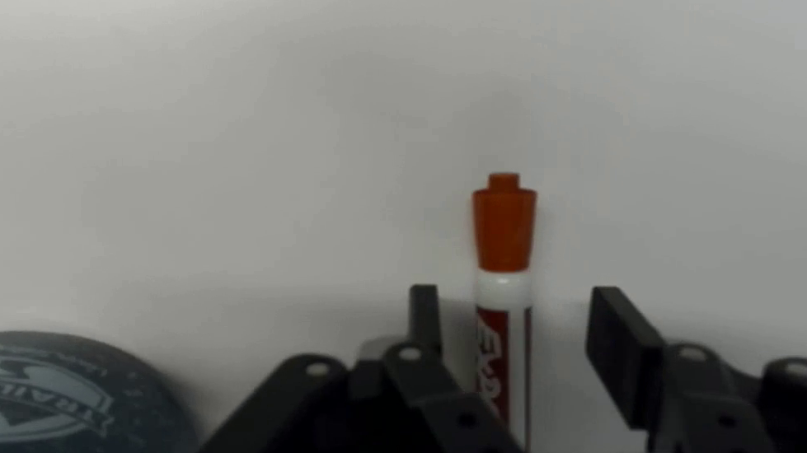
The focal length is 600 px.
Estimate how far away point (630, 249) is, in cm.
20.5
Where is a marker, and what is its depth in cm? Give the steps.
Location: (503, 203)
Endpoints: (476, 310), (531, 312)
Size in pixels = sqrt((531 - 476)^2 + (312 - 310)^2) = 55 px
Physical size: about 1.7 cm
Depth = focal length * physical size / size in pixels = 600 * 1.7 / 55 = 18.5 cm
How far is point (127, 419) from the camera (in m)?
0.14
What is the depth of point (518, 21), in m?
0.18
